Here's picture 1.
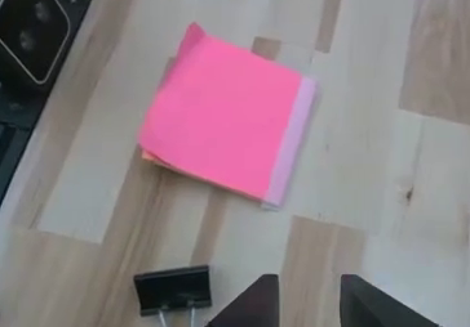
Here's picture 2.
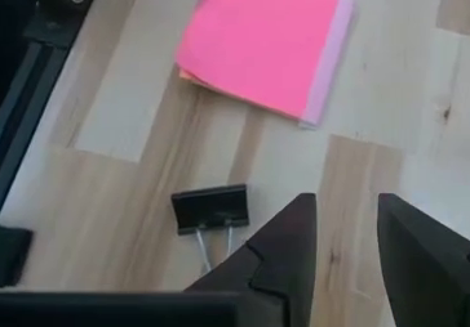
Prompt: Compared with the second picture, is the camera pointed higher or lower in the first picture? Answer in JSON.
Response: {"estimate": "higher"}

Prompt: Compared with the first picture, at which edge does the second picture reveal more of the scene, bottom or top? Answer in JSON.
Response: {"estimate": "bottom"}

